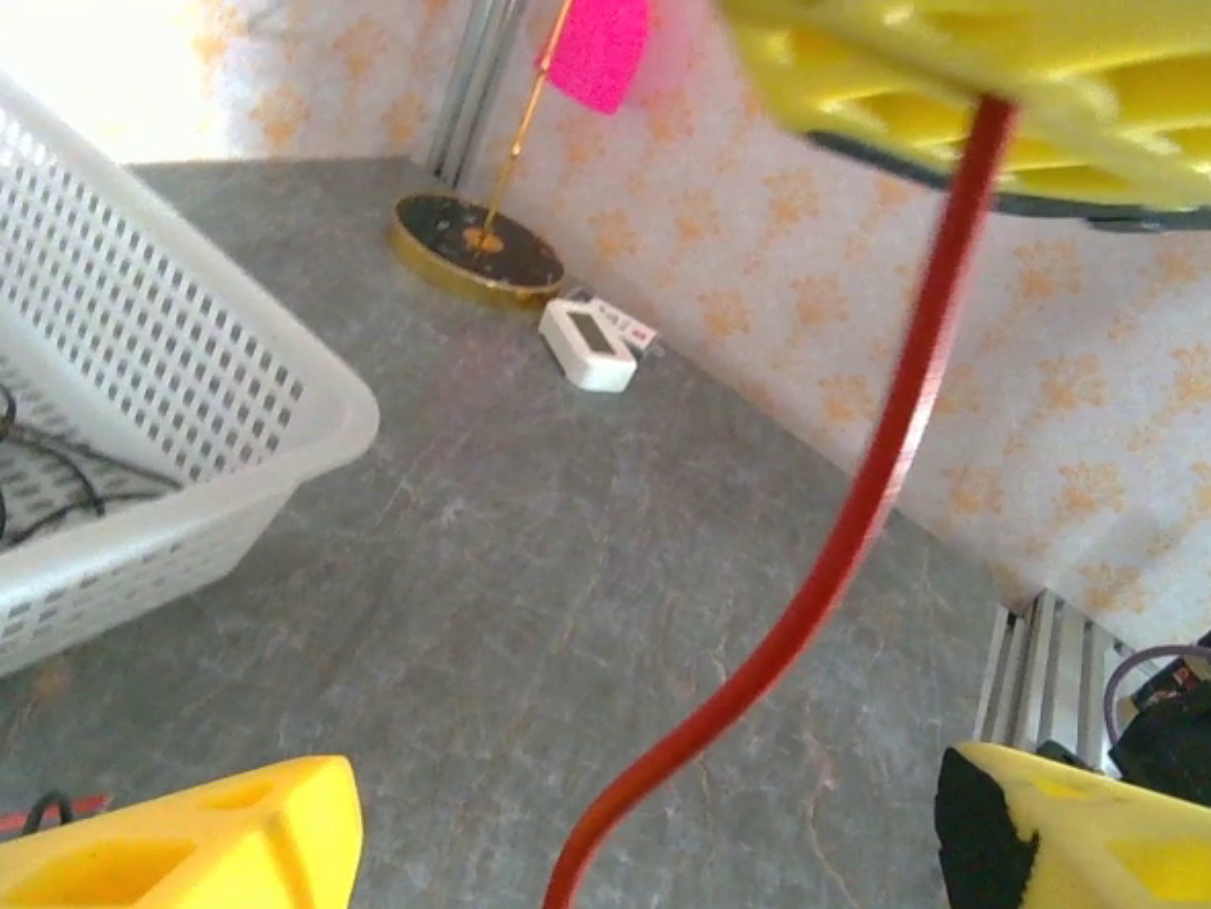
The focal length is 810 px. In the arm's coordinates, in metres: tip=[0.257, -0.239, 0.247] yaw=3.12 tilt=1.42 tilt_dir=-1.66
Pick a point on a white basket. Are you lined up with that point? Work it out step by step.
White basket: pixel (142, 347)
Spot straight below the gripper: (650, 791)
Error right in the image ≈ -0.182 m
Error up in the image ≈ 0.284 m
Image right, in the arm's axes = (cos(yaw), sin(yaw)) = (cos(3.12), sin(3.12)) = (-1.000, 0.022)
Image up, in the arm's axes = (-sin(yaw), cos(yaw)) = (-0.022, -1.000)
Move = error right · image right + error up · image up = -0.182 · (-1.000, 0.022) + 0.284 · (-0.022, -1.000) = (0.176, -0.288) m
Goal = tip + move = (0.257, -0.239) + (0.176, -0.288) = (0.433, -0.527) m
Length of the move = √(0.176² + (-0.288)²) = 0.338 m
Lined up (within 0.02 m)? 0.338 ≥ 0.02, so no
